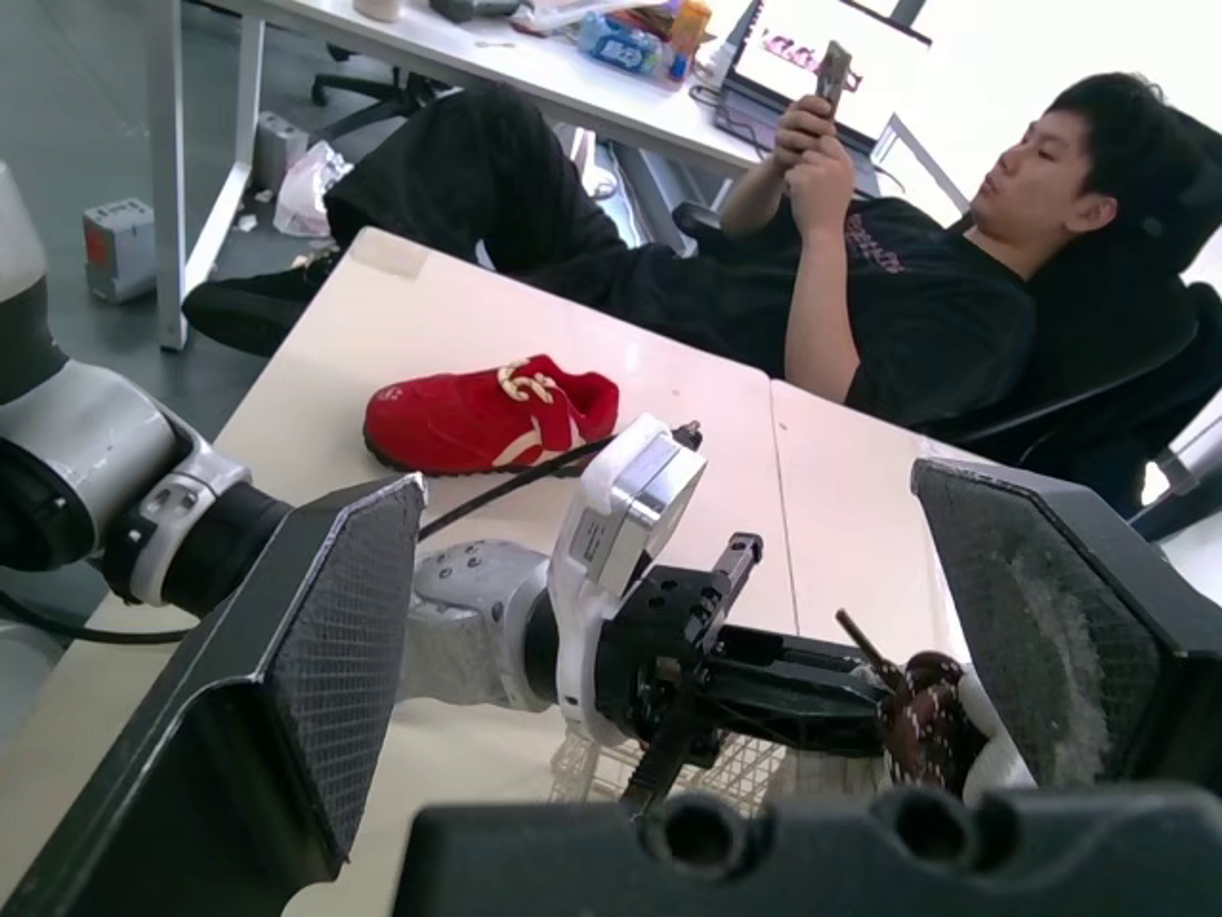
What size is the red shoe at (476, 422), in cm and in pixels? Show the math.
Real span ≈ 16.6 cm
Endpoints: (368, 443), (617, 396)
Span in pixels = √((617 − 368)² + (443 − 396)²) = 253 px
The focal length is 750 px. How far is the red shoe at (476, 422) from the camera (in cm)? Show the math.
Depth = focal length × real span / span in pixels = 750 × 16.6 / 253 = 49.2 cm
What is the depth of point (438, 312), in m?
0.604
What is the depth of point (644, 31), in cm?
127.1
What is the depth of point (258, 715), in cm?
6.2
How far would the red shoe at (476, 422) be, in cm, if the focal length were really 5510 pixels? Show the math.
Depth = focal length × real span / span in pixels = 5510 × 16.6 / 253 = 361.5 cm
